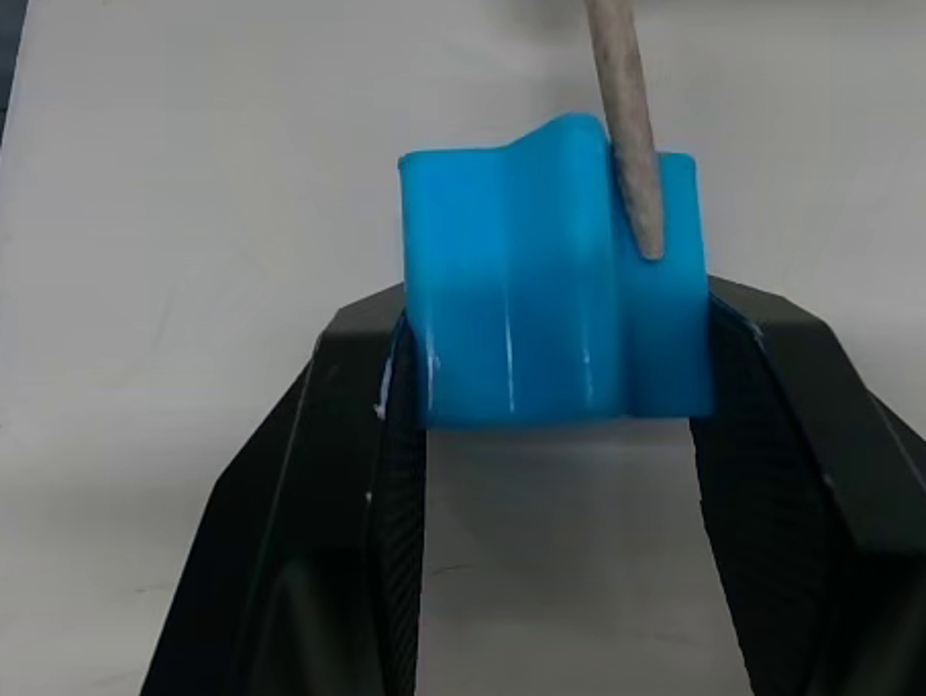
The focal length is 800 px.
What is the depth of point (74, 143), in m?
0.103
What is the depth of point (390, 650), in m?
0.062
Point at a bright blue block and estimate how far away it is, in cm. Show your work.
Position in the image: (541, 317)
Edges: (547, 124), (564, 422)
Apparent span = sqrt((564 - 547)^2 + (422 - 124)^2) = 298 px
Actual span ≈ 3.0 cm
Depth = focal length * actual span / apparent span = 800 * 3.0 / 298 = 8.1 cm
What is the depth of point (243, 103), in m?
0.106
